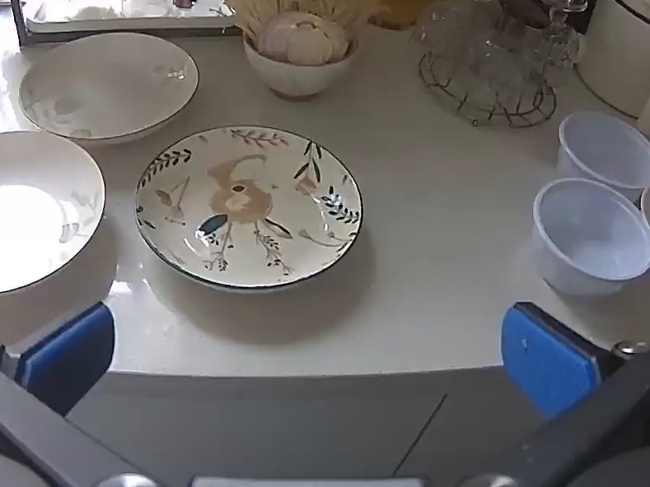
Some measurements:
Width of the big floral plate located at (253, 207) please.
7.2 inches
Please report the distance between the lens and the big floral plate located at (253, 207).
20.6 inches
The small bowl located at (591, 244) and the big floral plate located at (253, 207): distance?
12.4 inches
i need the depth for the small bowl located at (591, 244)
21.2 inches
